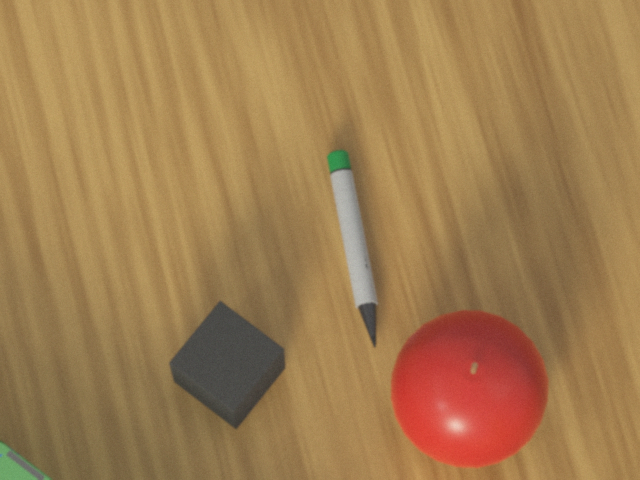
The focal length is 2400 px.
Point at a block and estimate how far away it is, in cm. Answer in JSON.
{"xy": [228, 364], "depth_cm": 105.6}
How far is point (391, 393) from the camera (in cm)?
105.1
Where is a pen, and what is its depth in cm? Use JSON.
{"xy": [353, 239], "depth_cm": 110.0}
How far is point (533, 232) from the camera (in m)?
1.111
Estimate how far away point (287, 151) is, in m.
1.123
